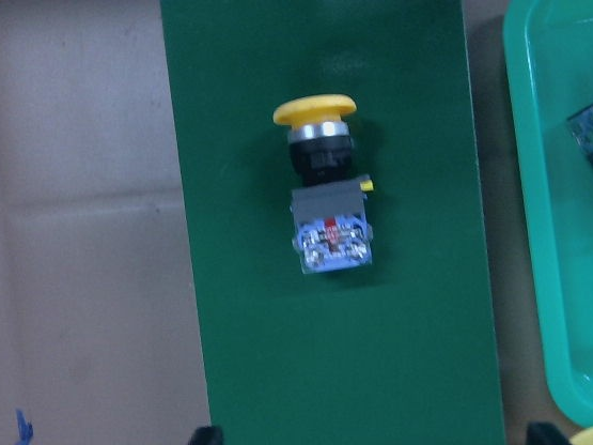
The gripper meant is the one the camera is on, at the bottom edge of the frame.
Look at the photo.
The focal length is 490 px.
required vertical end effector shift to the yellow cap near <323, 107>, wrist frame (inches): up by 5
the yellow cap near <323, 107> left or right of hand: left
